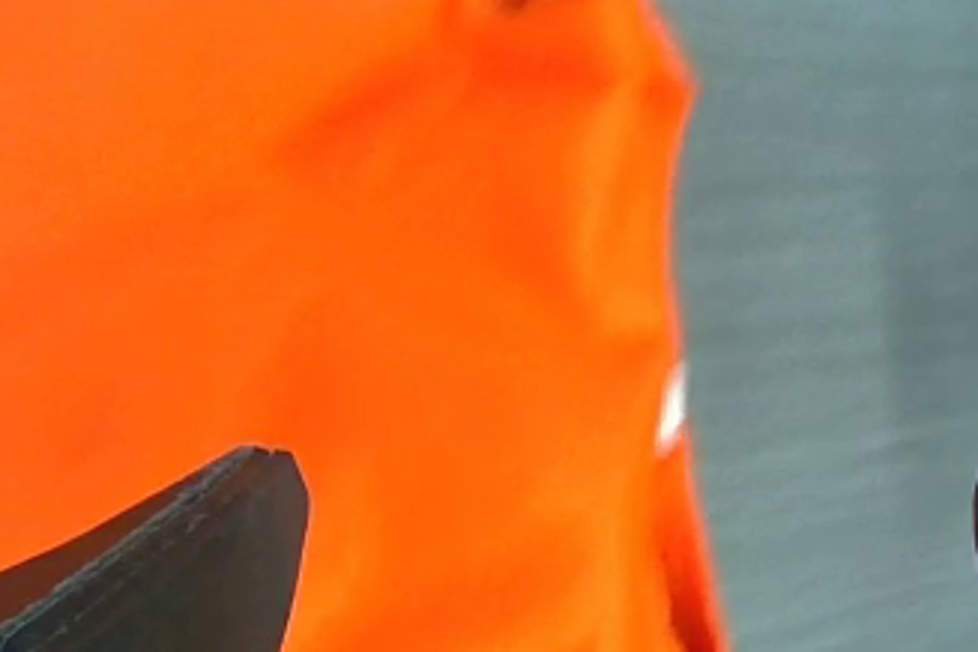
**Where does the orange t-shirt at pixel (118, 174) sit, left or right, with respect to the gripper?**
Left

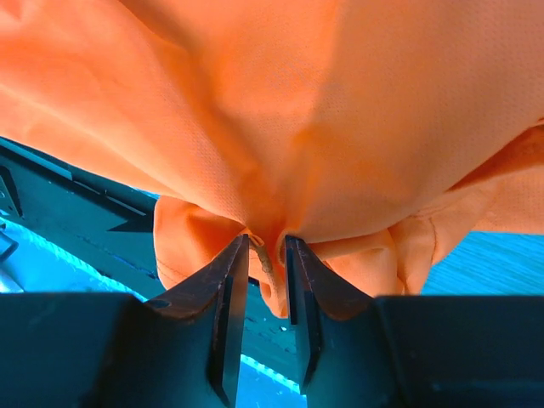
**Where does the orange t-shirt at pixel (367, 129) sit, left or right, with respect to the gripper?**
Right

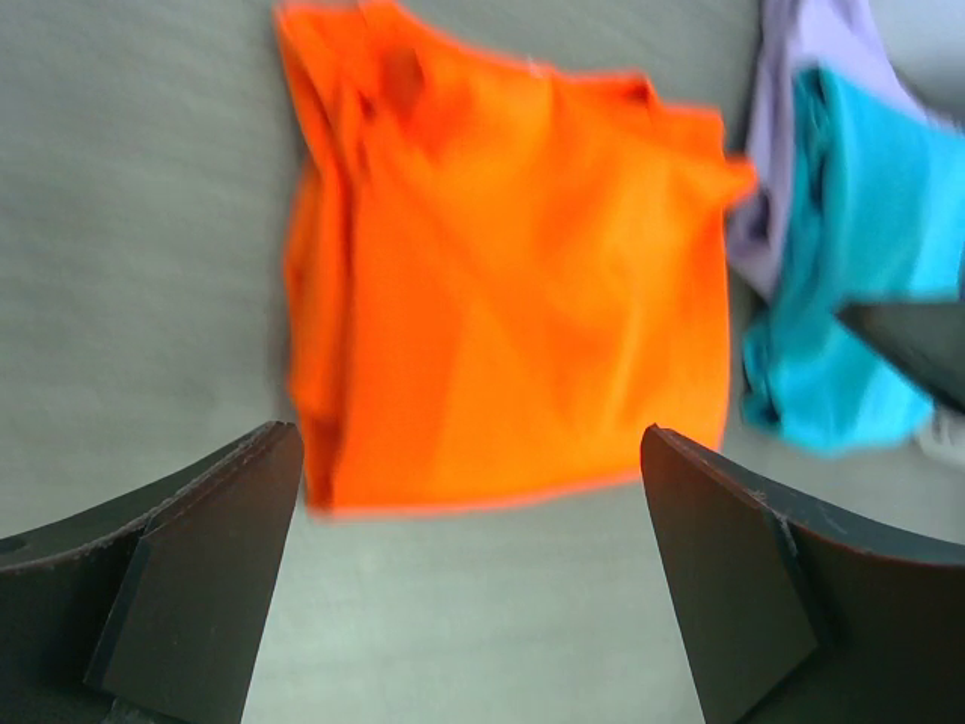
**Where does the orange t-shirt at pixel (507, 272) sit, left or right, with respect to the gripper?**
Right

